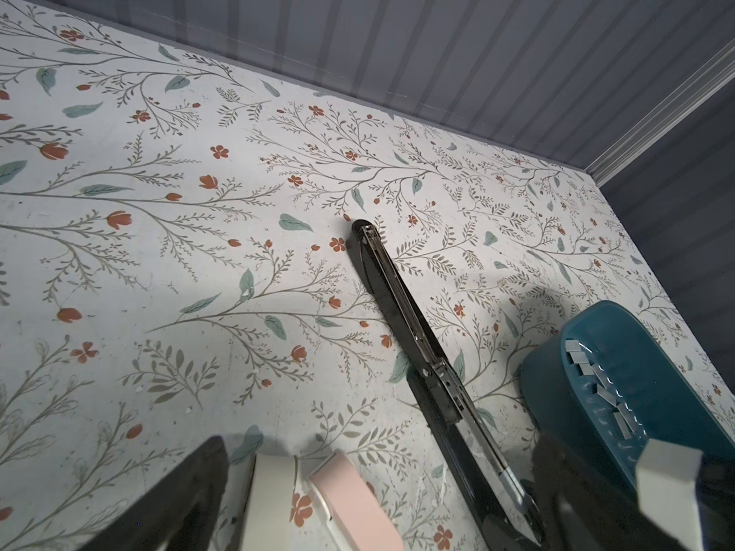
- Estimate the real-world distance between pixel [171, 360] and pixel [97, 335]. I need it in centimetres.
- around 4.5 centimetres
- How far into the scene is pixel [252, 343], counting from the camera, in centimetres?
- around 23.4 centimetres
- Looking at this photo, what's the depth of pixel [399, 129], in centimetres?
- around 45.4 centimetres
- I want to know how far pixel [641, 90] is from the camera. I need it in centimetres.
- around 55.0 centimetres
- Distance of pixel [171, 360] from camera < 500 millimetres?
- yes
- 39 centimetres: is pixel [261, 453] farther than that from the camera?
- no
